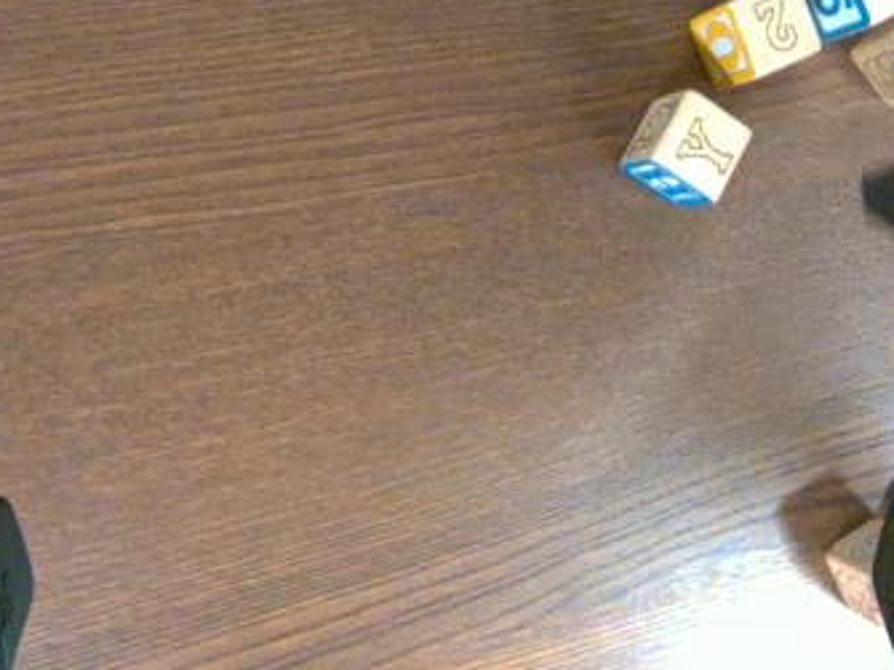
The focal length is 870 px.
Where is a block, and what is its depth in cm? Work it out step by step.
Position in the image: (689, 140)
Endpoints: (661, 193), (713, 103)
Span in the image = √((713 - 661)² + (193 - 103)²) = 104 px
Real span ≈ 3.7 cm
Distance from the camera = focal length · real span / span in the image = 870 · 3.7 / 104 = 31.0 cm
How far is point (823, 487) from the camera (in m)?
0.35
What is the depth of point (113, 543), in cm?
29.4
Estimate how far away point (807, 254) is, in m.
0.35
